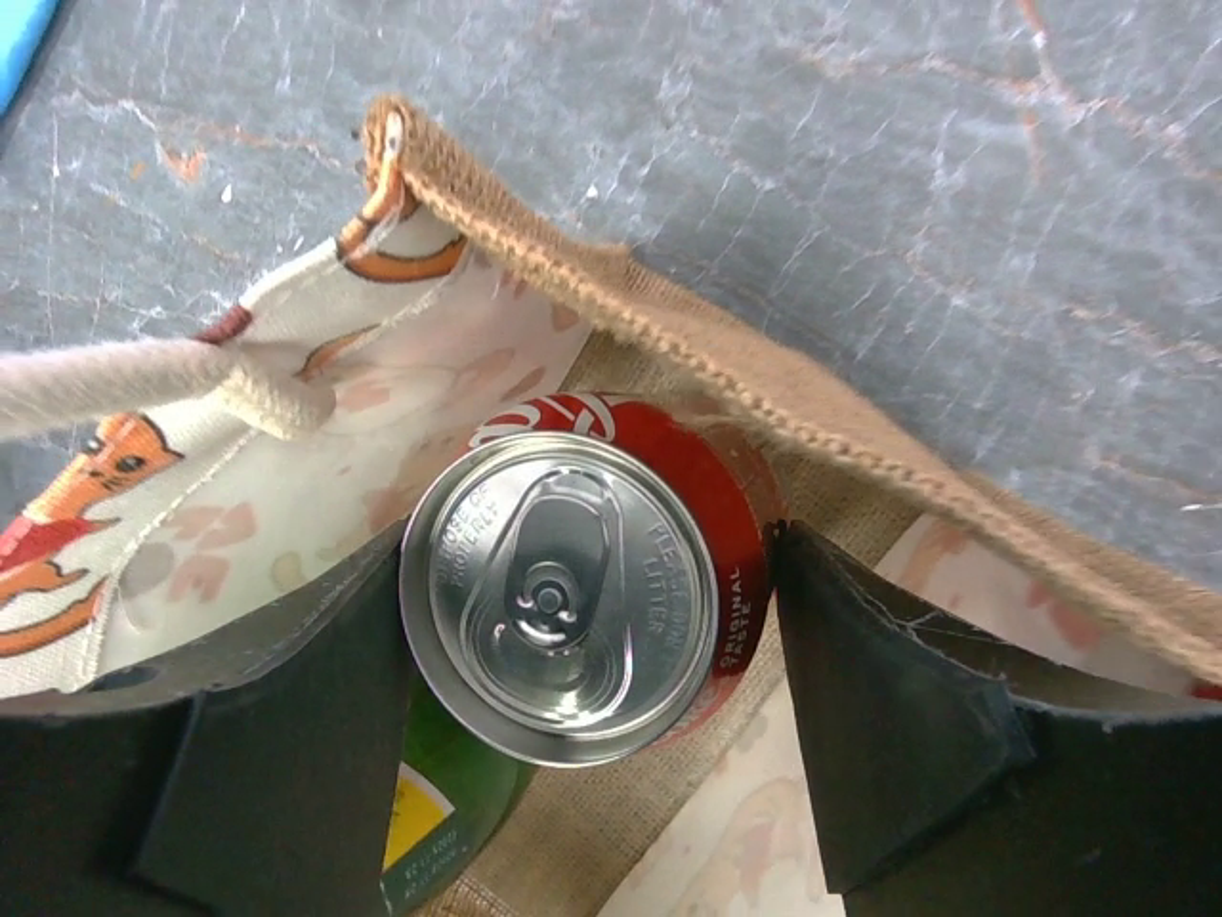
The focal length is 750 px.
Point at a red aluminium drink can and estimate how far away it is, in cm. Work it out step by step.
Location: (646, 501)
Edge pixels: (401, 570), (769, 589)
Size in the image = √((769 - 401)² + (589 - 570)²) = 368 px
Actual size ≈ 6.1 cm
Depth = focal length × actual size / size in the image = 750 × 6.1 / 368 = 12.4 cm
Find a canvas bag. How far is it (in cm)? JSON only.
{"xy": [669, 339], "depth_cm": 9.0}
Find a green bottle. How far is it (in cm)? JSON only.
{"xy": [461, 788], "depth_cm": 16.1}
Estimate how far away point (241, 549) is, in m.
0.174
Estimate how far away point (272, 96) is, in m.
0.256
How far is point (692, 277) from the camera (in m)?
0.237
